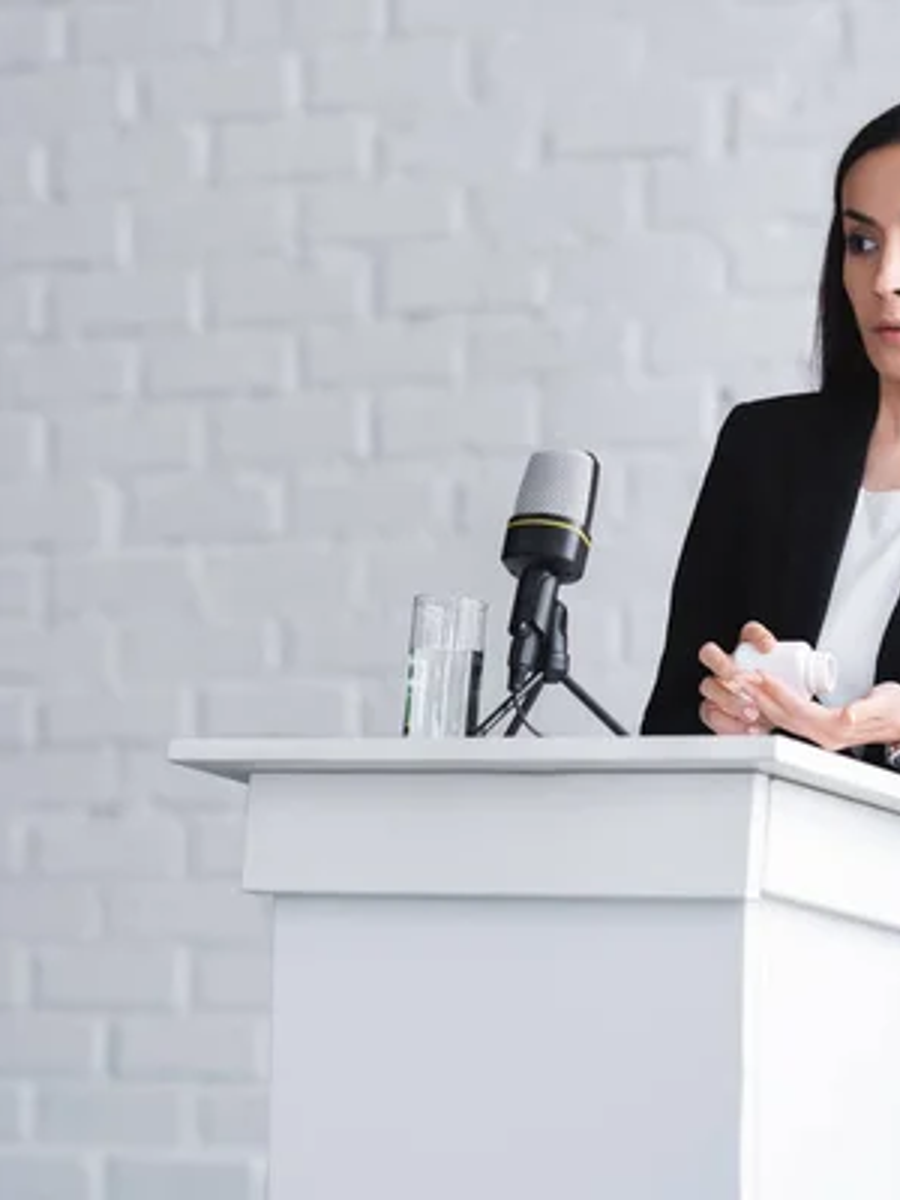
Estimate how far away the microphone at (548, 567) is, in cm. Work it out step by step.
Opposite edges: (563, 449), (518, 686)
Actual span across the view ~ 21.8 cm
Span in the image = sqrt((563 - 518)**2 + (686 - 449)**2) = 241 px
Focal length ~ 8600 px
Distance = focal length * actual span / span in the image = 8600 * 21.8 / 241 = 777.9 cm
